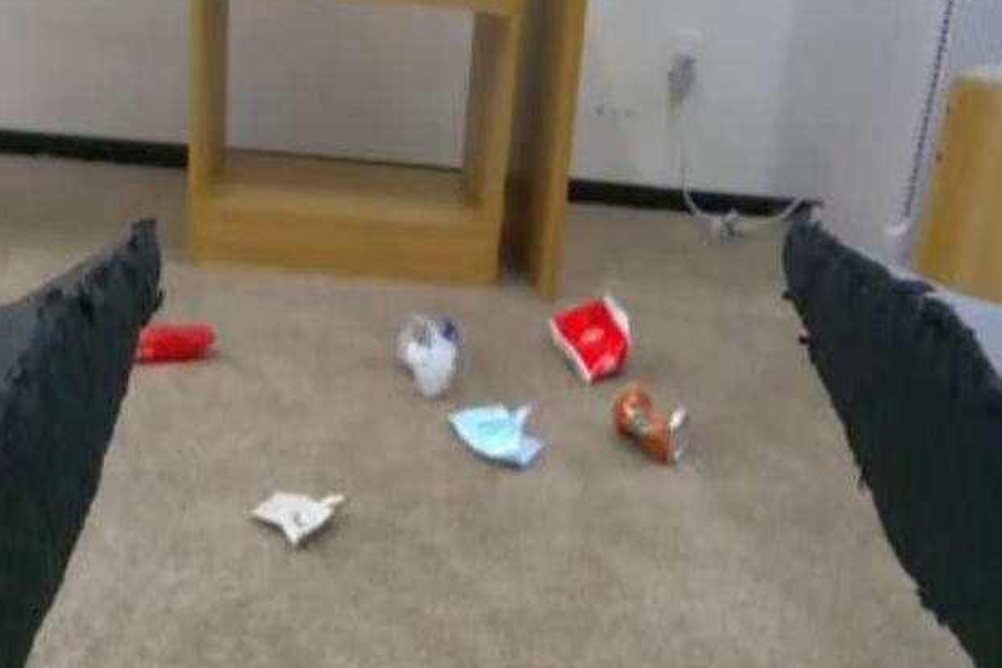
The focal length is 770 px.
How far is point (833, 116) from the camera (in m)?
2.100
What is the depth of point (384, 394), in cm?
106.7
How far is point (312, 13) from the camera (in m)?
1.904
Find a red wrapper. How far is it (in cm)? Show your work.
Pixel: (589, 332)
Opposite edges: (580, 304), (609, 376)
Apparent size = sqrt((609 - 580)^2 + (376 - 304)^2) = 78 px
Physical size ≈ 12.9 cm
Depth = focal length * physical size / apparent size = 770 * 12.9 / 78 = 127.3 cm
